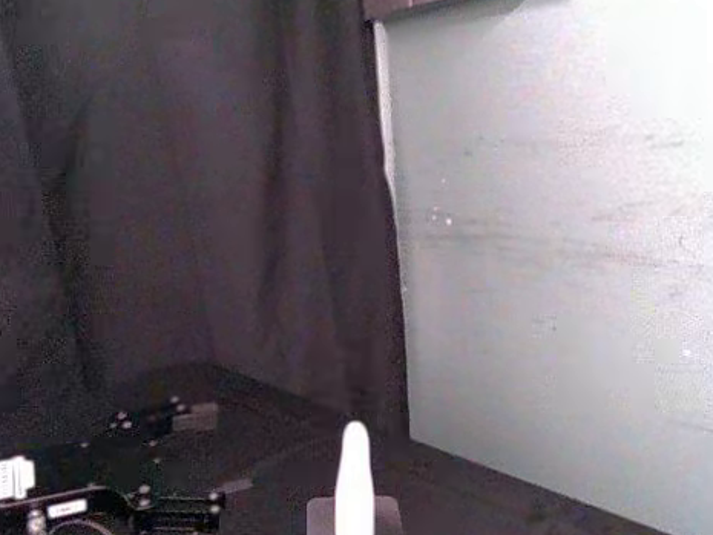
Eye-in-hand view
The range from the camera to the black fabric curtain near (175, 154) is 0.821 m.
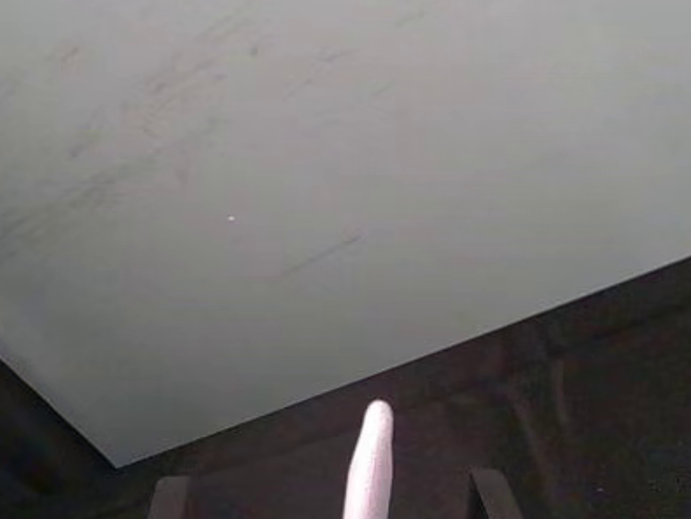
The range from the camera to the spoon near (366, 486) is 0.153 m.
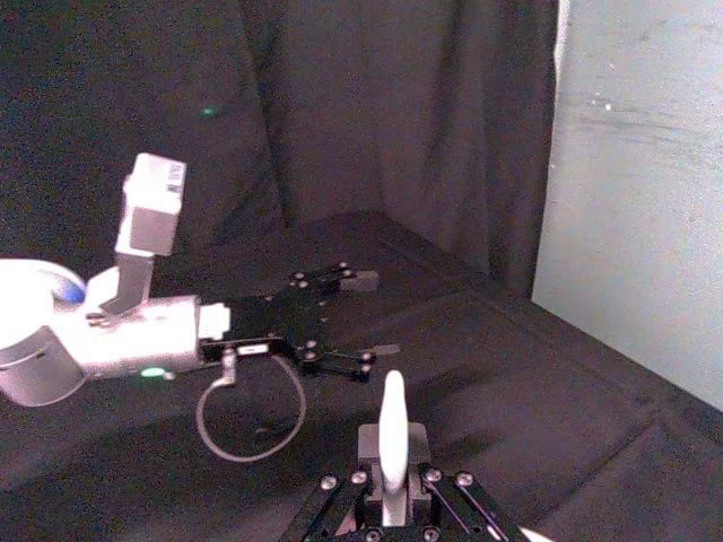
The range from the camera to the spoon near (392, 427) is 0.142 m.
